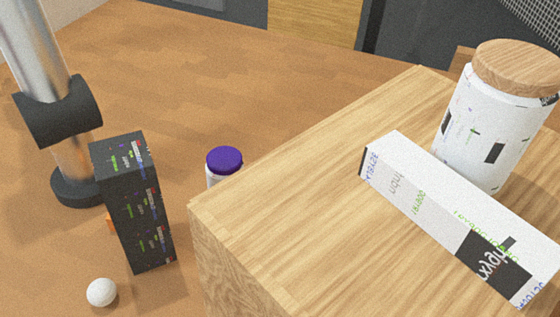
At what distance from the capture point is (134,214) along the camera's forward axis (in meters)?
0.538

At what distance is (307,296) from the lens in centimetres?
32.6

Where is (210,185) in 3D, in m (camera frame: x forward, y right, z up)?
(0.659, -0.112, -0.044)

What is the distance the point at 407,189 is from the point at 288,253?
12.4cm

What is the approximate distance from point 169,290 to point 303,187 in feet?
1.073

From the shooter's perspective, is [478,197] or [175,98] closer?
[478,197]

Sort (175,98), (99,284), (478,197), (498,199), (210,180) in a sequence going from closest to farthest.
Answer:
(478,197) < (498,199) < (99,284) < (210,180) < (175,98)

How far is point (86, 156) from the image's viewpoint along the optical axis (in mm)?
672

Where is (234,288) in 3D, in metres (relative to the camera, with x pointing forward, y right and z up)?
(0.393, -0.044, -0.127)

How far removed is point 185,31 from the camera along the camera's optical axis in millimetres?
1185

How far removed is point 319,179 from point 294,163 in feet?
0.110

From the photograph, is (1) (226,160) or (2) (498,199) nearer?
(2) (498,199)

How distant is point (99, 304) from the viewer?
569mm

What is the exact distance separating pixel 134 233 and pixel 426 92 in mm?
442

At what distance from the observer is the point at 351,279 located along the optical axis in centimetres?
33.9

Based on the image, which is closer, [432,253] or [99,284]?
[432,253]

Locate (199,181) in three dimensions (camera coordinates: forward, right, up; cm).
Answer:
(77.2, -15.3, -4.3)

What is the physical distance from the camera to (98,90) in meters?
0.962

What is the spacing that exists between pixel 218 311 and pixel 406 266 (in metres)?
0.245

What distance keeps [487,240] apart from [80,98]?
22.27 inches

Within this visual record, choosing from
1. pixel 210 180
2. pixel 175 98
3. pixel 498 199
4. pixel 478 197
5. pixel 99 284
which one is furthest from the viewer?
pixel 175 98

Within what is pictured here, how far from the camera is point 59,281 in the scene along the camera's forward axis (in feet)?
2.018

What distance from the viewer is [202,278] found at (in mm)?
472
